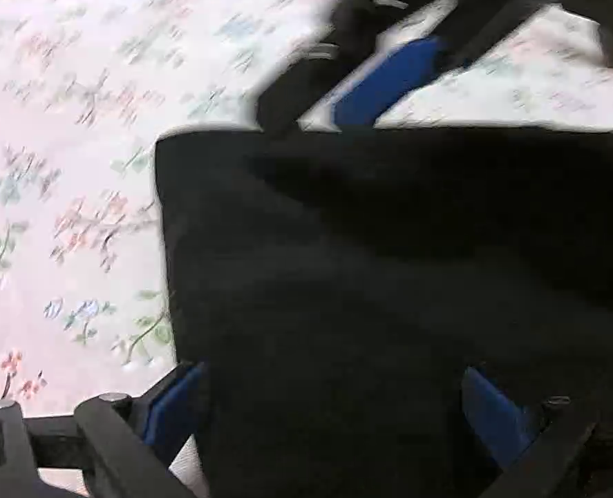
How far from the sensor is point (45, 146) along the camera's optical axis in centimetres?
26.8

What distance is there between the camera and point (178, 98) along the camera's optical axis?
307 millimetres

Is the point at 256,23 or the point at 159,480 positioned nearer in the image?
the point at 159,480

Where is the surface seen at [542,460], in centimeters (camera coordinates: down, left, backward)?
(3.4, -3.7, -7.1)

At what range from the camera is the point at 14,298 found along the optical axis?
20.4cm

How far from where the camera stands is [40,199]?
244 mm

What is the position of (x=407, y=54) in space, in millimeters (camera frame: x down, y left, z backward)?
(-73, -37, -182)

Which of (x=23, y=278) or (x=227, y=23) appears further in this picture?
(x=227, y=23)

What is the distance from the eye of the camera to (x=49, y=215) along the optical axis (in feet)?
0.780

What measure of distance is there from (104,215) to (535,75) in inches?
14.51

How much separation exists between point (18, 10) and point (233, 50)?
0.214 m

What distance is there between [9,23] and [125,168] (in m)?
0.232

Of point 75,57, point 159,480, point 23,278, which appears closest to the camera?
point 159,480

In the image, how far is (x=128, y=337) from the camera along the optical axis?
19.9 centimetres

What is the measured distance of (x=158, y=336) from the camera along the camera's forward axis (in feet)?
0.657

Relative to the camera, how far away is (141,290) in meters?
0.215

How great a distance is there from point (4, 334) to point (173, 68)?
211 mm

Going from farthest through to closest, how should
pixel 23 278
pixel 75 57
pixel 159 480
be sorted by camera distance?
pixel 75 57 → pixel 23 278 → pixel 159 480

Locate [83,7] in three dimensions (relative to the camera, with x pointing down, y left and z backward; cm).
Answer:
(-20.2, 19.1, -37.0)

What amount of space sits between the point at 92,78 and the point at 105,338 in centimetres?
19.8

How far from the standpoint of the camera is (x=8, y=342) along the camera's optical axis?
0.189 m

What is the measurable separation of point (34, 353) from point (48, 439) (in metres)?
0.122
